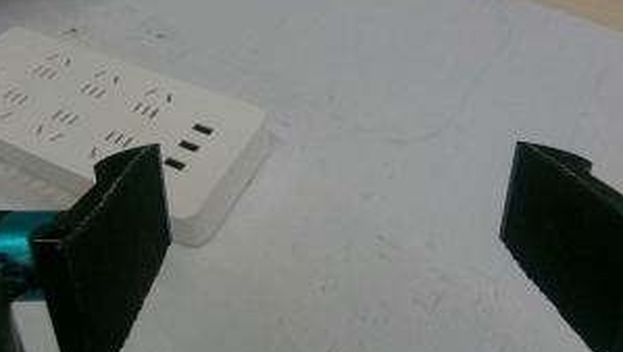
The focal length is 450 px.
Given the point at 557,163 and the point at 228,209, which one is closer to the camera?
the point at 557,163

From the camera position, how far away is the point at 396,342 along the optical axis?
0.699 ft

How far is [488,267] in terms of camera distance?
236mm

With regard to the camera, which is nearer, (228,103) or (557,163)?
(557,163)

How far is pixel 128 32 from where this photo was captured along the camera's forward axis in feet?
1.206

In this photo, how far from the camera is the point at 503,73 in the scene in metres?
0.327

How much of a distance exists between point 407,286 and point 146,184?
0.543 ft

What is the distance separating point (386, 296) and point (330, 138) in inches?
4.34

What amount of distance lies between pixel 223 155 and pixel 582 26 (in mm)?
299

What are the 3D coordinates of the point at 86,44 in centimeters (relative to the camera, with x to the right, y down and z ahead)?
(-17.9, -10.4, 35.9)

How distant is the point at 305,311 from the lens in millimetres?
223

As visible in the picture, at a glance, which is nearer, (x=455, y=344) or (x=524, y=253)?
(x=524, y=253)

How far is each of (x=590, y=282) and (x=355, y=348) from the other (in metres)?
0.145

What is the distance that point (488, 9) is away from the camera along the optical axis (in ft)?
1.228

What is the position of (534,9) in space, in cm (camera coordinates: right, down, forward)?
(17.9, -13.4, 37.4)

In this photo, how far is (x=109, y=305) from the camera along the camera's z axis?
0.080 meters

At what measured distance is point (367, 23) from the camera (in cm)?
36.7

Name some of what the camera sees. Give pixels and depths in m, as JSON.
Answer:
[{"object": "strip", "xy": [92, 119], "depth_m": 0.266}]
